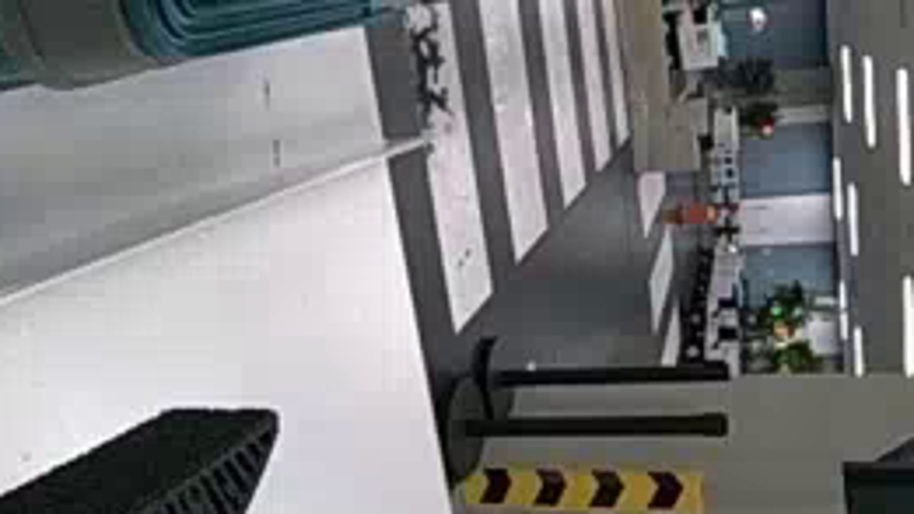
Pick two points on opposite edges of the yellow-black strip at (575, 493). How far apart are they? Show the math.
Actual size ≈ 78.4 cm
Endpoints: (464, 493), (702, 493)
Apparent size = 702 − 464 = 238 px
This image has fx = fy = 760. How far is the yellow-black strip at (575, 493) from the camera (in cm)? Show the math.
Depth = focal length × actual size / apparent size = 760 × 78.4 / 238 = 250.4 cm
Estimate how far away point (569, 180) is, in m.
4.253
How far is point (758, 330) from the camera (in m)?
10.414
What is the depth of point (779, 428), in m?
2.654
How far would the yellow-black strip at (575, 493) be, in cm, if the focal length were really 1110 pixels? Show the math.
Depth = focal length × actual size / apparent size = 1110 × 78.4 / 238 = 365.6 cm
